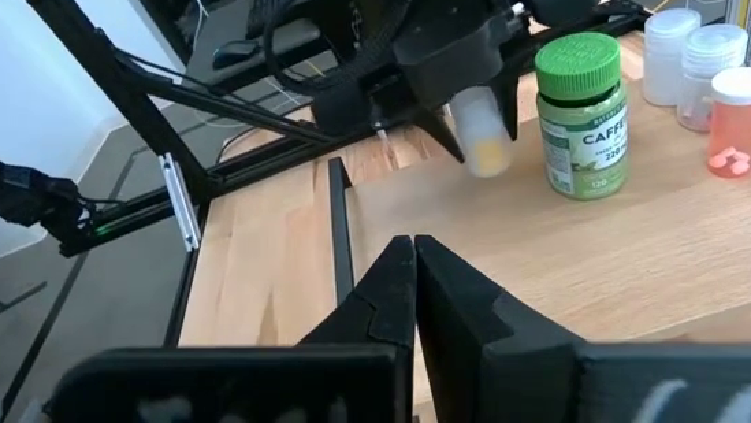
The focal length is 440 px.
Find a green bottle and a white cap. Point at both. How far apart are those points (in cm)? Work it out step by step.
Green bottle: pixel (582, 95), depth ≈ 23.7 cm
White cap: pixel (743, 85), depth ≈ 22.8 cm
Gap across the image ≈ 8.1 cm
Depth gap = 23.7 - 22.8 = 0.9 cm
Distance = √(gap across the image² + depth gap²) = √(8.1² + 0.9²) = 8.1 cm
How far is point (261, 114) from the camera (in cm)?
66.4
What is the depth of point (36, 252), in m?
2.56
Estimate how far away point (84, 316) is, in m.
1.96
